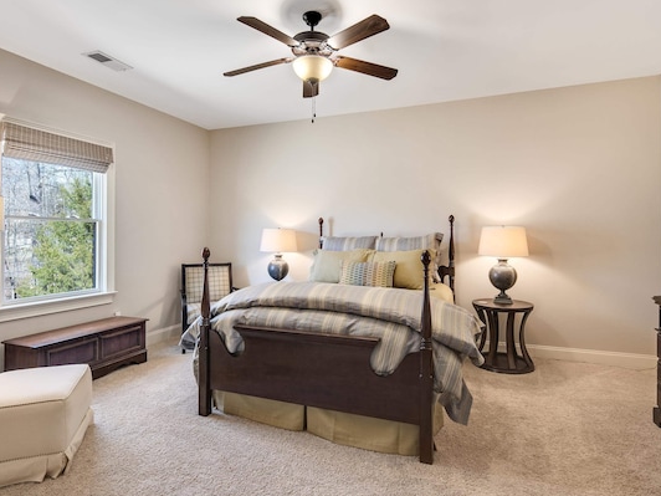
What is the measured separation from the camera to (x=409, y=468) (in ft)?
6.63

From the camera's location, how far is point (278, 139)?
5.07 m

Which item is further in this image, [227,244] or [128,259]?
[227,244]

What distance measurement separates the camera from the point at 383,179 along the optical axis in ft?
14.9

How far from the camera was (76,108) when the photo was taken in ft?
12.1

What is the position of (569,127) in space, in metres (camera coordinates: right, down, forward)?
(2.36, -1.19, 3.80)

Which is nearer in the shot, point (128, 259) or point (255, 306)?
point (255, 306)

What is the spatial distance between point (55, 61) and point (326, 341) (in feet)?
10.9

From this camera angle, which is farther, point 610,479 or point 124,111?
point 124,111

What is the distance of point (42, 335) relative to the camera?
3281mm

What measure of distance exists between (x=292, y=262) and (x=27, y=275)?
267cm

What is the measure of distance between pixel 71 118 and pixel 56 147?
36 centimetres

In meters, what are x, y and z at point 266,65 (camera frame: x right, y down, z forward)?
(-0.44, -1.27, 2.71)

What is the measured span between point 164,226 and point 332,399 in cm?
337

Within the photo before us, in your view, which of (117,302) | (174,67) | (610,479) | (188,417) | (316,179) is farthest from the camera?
(316,179)

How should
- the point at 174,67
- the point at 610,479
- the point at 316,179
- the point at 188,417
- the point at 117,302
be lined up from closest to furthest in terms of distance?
the point at 610,479
the point at 188,417
the point at 174,67
the point at 117,302
the point at 316,179

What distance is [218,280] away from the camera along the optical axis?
4.99 m

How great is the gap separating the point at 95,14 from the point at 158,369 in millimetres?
2872

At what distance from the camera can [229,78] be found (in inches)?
144

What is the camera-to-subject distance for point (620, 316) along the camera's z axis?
3.66 meters

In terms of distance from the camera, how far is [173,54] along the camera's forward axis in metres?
3.19

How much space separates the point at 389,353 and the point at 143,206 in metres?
3.50

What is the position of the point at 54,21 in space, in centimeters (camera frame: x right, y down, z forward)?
(-192, -157, 274)
